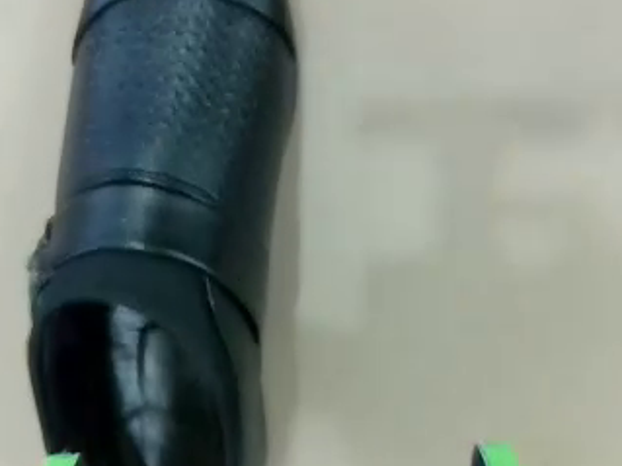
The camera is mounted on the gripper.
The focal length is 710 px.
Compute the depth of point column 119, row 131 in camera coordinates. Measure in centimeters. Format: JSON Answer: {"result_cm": 21.2}
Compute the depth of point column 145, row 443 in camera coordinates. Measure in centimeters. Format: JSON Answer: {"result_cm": 21.4}
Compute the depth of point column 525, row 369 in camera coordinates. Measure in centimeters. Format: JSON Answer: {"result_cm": 27.1}
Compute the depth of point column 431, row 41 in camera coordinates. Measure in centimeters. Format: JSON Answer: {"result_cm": 26.1}
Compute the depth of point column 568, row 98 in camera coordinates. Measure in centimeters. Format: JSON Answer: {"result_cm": 25.6}
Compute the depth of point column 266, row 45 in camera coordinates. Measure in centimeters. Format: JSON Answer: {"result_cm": 23.4}
